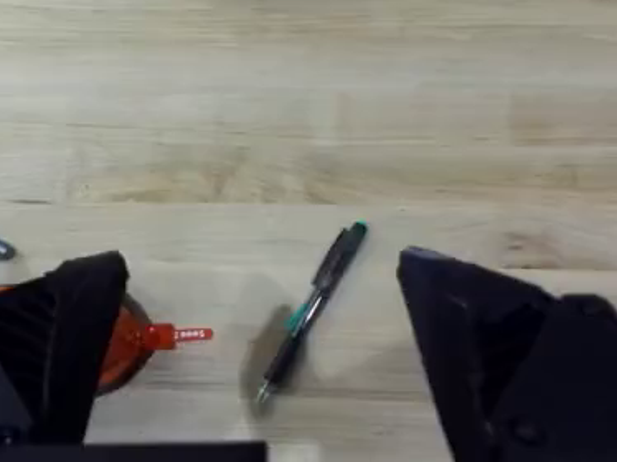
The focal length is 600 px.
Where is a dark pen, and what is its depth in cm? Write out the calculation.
Pixel: (343, 248)
Endpoints: (259, 403), (356, 223)
Span in pixels = sqrt((356 - 259)^2 + (403 - 223)^2) = 204 px
True span ≈ 14.0 cm
Depth = focal length * true span / span in pixels = 600 * 14.0 / 204 = 41.2 cm
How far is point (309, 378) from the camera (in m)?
0.409
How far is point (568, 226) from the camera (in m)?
0.413
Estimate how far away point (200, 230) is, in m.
0.447
